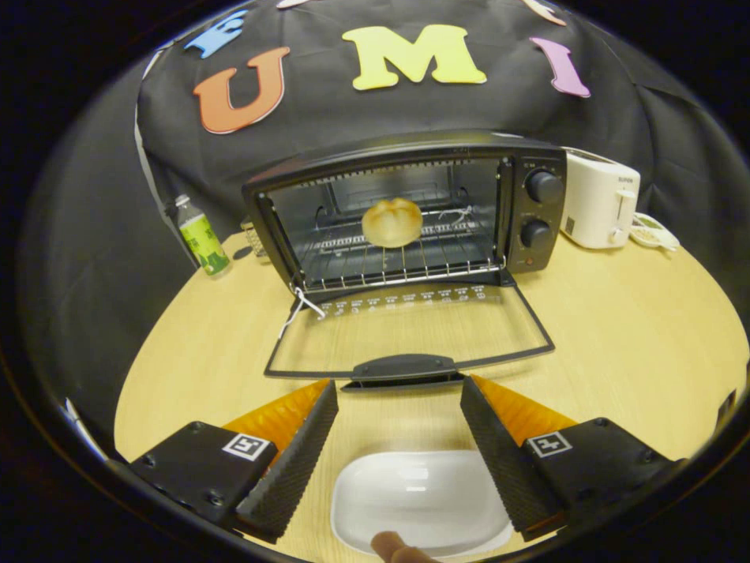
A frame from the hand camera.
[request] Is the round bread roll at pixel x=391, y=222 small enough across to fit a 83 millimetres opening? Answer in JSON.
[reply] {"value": true}
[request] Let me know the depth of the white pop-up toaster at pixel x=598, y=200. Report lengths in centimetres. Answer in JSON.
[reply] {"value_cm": 26.6}
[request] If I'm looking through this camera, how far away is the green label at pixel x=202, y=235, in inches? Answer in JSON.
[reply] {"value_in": 14.5}
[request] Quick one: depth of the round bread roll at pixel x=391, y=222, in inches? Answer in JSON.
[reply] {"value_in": 10.3}
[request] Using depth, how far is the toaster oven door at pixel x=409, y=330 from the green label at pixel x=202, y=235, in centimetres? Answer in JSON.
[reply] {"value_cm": 42.2}
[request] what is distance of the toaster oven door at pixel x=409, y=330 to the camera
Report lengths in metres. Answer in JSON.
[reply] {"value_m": 0.270}
